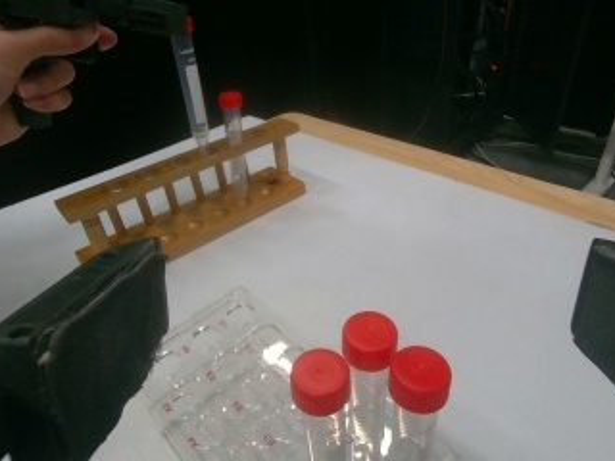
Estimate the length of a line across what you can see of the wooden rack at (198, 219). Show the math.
Physical size ≈ 21.6 cm
Edge pixels: (89, 238), (287, 165)
Size in pixels = √((287 − 89)² + (238 − 165)²) = 211 px
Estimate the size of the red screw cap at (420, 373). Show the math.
Physical size ≈ 2.2 cm
Edge pixels: (416, 411), (424, 346)
Size in pixels = √((424 − 416)² + (411 − 346)²) = 65 px
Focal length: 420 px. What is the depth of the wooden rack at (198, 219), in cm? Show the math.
Distance = focal length × physical size ÷ size in pixels = 420 × 21.6 ÷ 211 = 43.0 cm
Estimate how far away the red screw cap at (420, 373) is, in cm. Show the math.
Distance = focal length × physical size ÷ size in pixels = 420 × 2.2 ÷ 65 = 14.2 cm
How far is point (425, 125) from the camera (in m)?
1.64
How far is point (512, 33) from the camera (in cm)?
192.1
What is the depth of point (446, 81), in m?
1.56
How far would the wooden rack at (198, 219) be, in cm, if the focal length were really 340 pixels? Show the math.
Distance = focal length × physical size ÷ size in pixels = 340 × 21.6 ÷ 211 = 34.8 cm
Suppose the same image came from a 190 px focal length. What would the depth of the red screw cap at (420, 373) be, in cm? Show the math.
Distance = focal length × physical size ÷ size in pixels = 190 × 2.2 ÷ 65 = 6.4 cm
